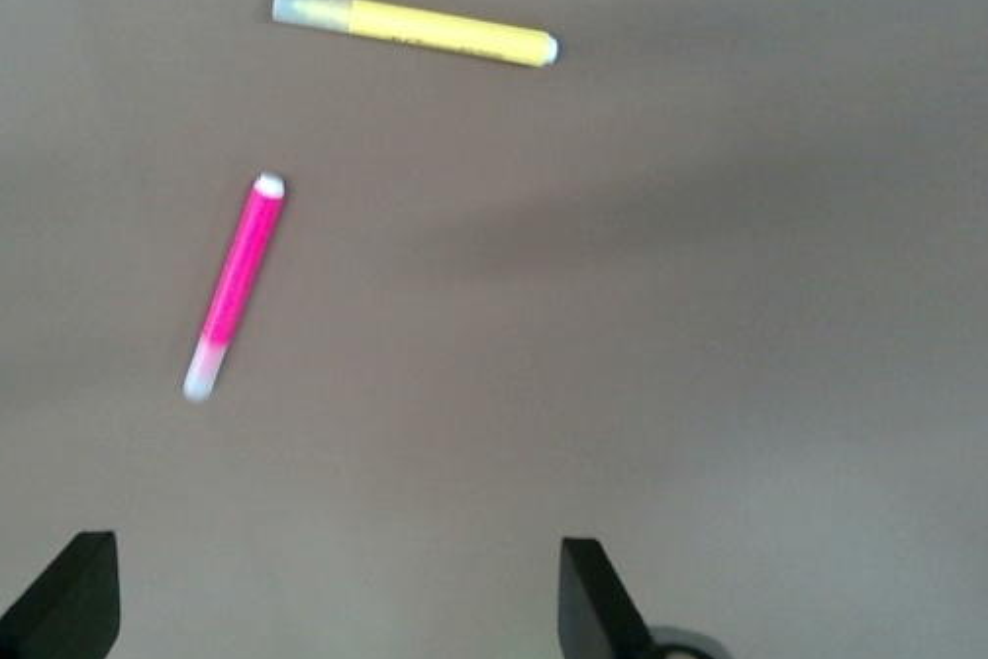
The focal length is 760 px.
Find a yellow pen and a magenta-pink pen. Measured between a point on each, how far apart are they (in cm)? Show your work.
Yellow pen: at (302, 8), depth ~ 34.0 cm
Magenta-pink pen: at (263, 204), depth ~ 38.0 cm
Difference across the image ~ 8.8 cm
Depth difference = 38.0 - 34.0 = 4.0 cm
Total distance = sqrt(difference across the image**2 + depth difference**2) = sqrt(8.8**2 + 4.0**2) = 9.7 cm
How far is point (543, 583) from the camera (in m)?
0.513
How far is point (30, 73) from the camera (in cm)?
35.4
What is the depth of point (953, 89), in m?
0.384
